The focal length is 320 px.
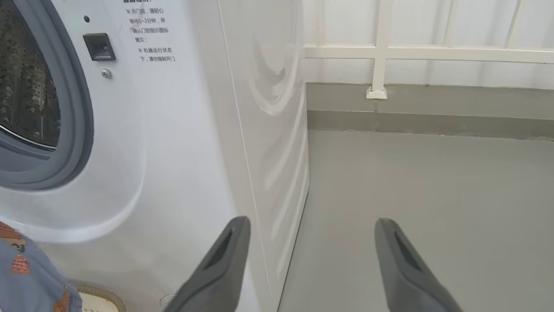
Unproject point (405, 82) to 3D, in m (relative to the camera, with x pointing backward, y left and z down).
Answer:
(-1.059, -0.446, -0.253)

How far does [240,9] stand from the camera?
28.9cm

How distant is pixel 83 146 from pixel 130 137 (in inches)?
2.55

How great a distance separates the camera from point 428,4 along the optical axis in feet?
2.82

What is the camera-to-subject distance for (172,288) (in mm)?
428

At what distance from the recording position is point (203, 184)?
0.993 feet

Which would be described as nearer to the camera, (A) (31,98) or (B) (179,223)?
(B) (179,223)

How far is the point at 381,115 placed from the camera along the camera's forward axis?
0.93 m

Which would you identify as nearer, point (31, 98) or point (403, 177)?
point (31, 98)

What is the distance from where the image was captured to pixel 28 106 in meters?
0.55

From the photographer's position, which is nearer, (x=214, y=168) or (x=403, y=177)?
(x=214, y=168)

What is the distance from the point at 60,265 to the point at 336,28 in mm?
866

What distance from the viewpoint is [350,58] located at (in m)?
0.94

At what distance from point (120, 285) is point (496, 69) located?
116.5 cm

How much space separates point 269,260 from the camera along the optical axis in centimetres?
44.6

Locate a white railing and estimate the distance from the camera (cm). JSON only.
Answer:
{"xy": [380, 53], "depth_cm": 91.4}

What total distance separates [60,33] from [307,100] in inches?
32.12

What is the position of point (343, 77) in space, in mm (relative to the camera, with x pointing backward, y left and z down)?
(-1079, -234, -269)
